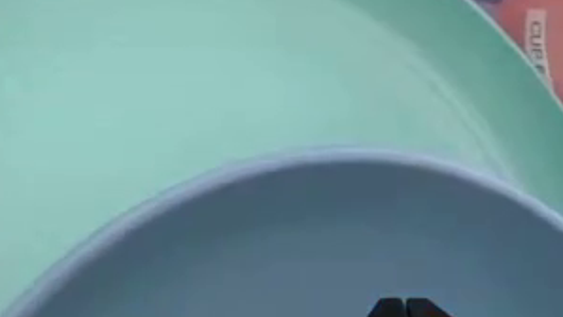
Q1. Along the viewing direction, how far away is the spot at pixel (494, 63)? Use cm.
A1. 19.4 cm.

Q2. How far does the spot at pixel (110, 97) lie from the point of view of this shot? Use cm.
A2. 17.9 cm.

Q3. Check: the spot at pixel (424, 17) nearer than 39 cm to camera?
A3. Yes.

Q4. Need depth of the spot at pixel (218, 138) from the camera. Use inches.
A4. 7.3 in.

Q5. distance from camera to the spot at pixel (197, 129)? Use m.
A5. 0.185 m.

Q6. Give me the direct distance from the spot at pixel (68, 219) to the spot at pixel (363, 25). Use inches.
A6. 4.3 in.

